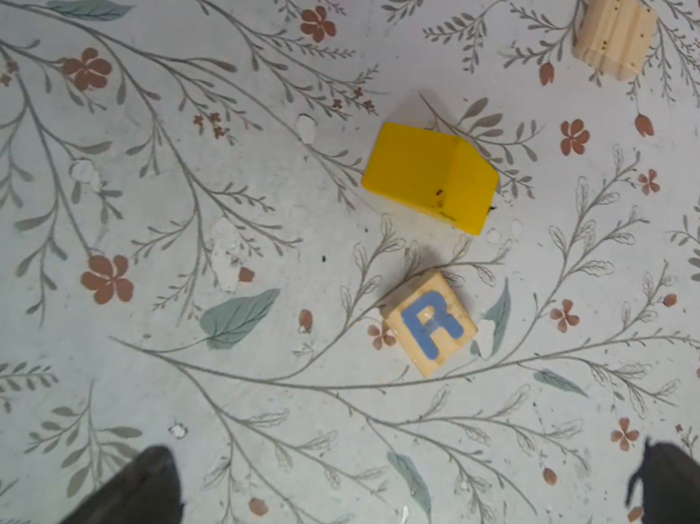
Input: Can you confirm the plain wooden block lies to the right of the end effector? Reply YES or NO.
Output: YES
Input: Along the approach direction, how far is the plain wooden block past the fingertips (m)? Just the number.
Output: 0.169
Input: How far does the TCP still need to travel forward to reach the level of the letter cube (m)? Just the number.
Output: 0.097
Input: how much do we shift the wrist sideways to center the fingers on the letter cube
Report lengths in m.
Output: 0.007 to the right
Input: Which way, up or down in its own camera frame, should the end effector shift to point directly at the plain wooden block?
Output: up
